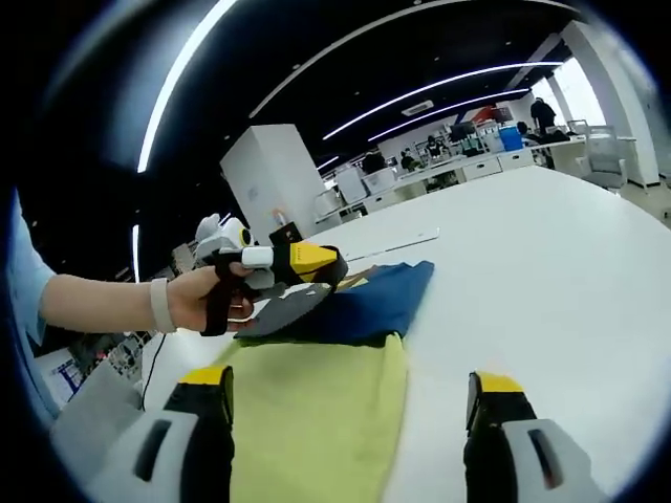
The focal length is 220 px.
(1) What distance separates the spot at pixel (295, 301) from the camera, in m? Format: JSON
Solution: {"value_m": 0.426}
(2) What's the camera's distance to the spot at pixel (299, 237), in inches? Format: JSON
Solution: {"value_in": 112.5}
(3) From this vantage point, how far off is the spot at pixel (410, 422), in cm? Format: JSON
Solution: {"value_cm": 12.0}
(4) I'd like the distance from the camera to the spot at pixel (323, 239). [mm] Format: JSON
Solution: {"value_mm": 1011}
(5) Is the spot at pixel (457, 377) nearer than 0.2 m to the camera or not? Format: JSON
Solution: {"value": true}
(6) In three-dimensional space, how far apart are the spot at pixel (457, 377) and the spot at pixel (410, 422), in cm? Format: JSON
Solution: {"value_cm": 4.8}
